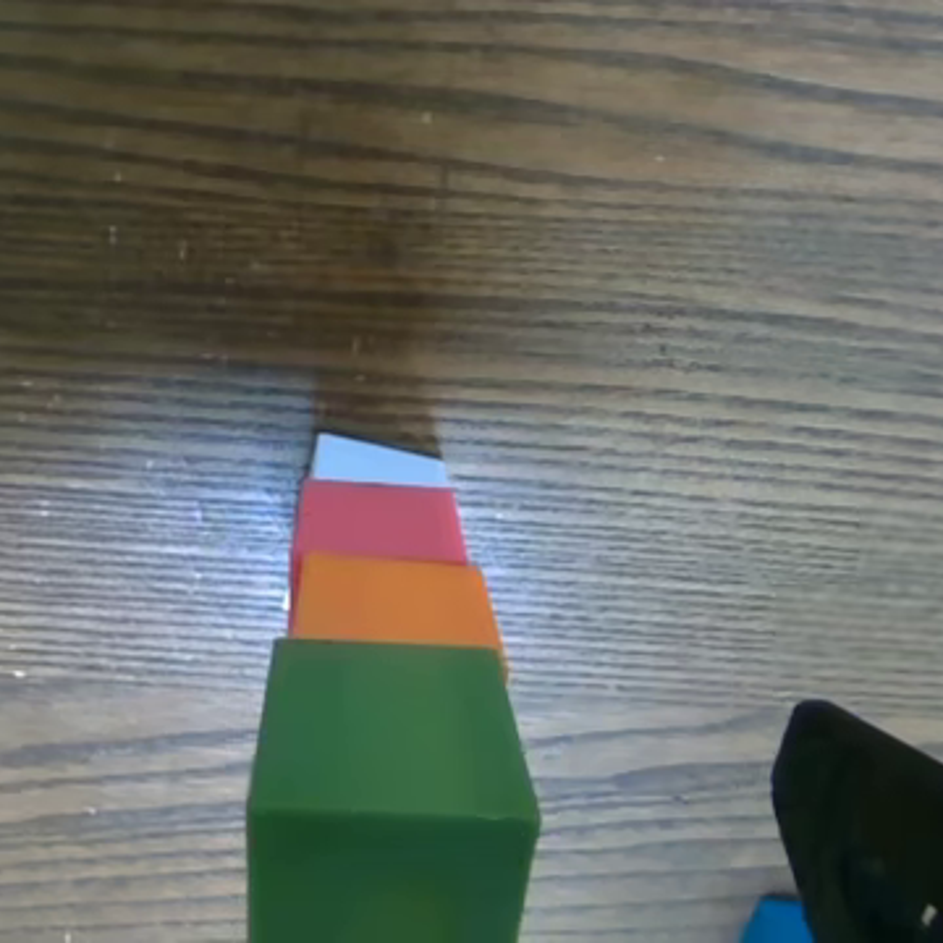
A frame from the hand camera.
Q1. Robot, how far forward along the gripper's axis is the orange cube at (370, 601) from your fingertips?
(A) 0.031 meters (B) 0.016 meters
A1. (B) 0.016 meters

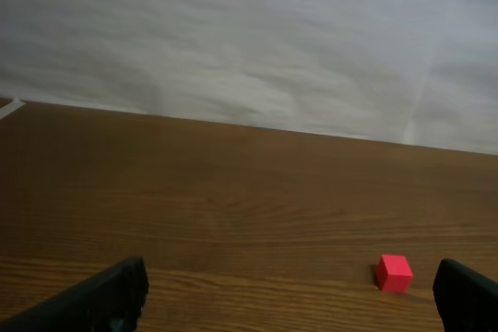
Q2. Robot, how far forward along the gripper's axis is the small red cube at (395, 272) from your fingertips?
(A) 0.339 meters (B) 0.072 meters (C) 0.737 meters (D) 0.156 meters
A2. (D) 0.156 meters

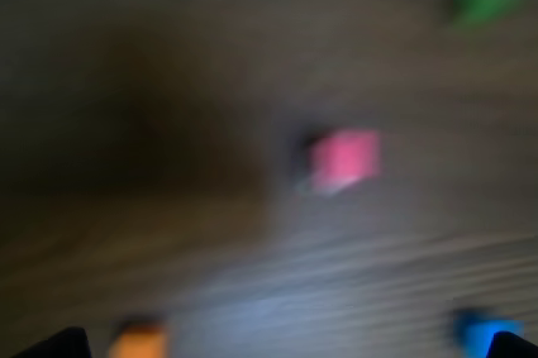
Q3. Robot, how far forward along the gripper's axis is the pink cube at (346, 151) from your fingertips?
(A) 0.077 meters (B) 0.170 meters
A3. (B) 0.170 meters

